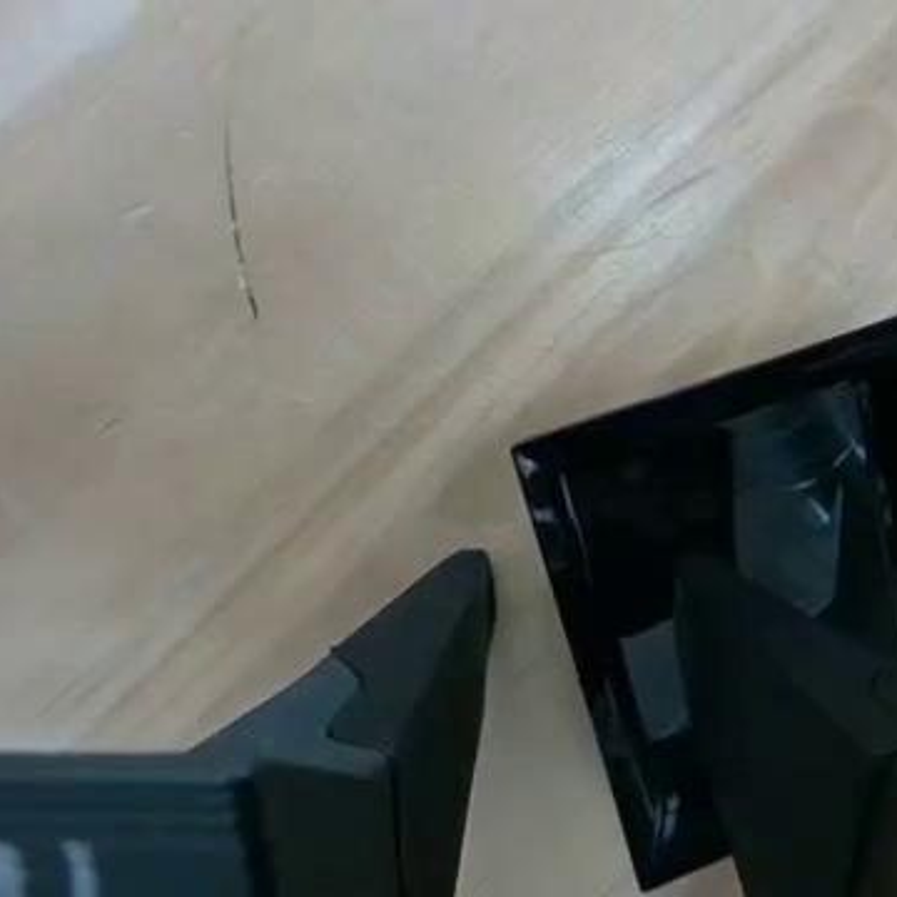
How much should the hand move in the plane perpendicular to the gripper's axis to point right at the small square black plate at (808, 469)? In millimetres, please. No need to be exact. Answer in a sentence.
In the wrist camera view, aligning the jaws with the small square black plate at (808, 469) takes a move of 28 mm right and 17 mm up.
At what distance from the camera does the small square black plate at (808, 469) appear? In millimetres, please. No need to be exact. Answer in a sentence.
The z-distance from the camera to the small square black plate at (808, 469) is 106 mm.
